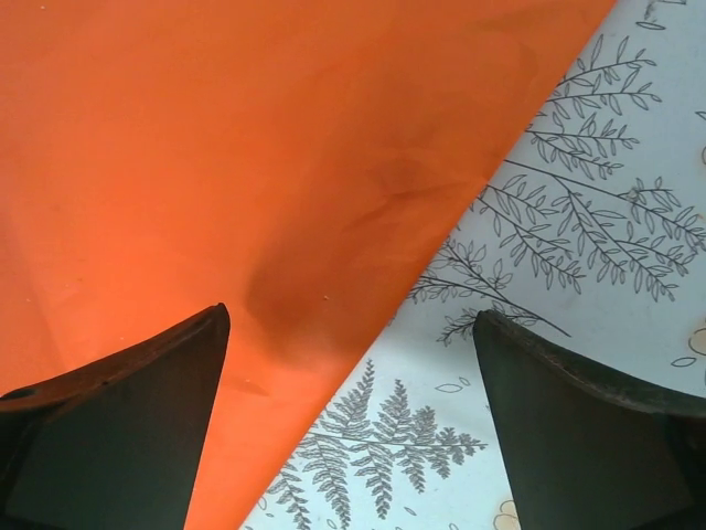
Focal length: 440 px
The camera sees the point at column 457, row 330 at a depth of 0.153m.
In this image, the depth of the point at column 163, row 215 is roughly 0.169m.
The estimated depth of the point at column 299, row 381 from the camera is 0.171m.
Looking through the camera, the point at column 678, row 89 is about 0.125m away.
Measured in 3D, the distance from the point at column 258, row 496 to the point at column 678, row 89 is 0.212m.
As for the point at column 44, row 362 and the point at column 217, row 236, the farther away is the point at column 44, row 362.
In this image, the depth of the point at column 258, row 496 is roughly 0.187m.
From the point at column 44, row 362 to the point at column 163, row 215 it is 0.097m.
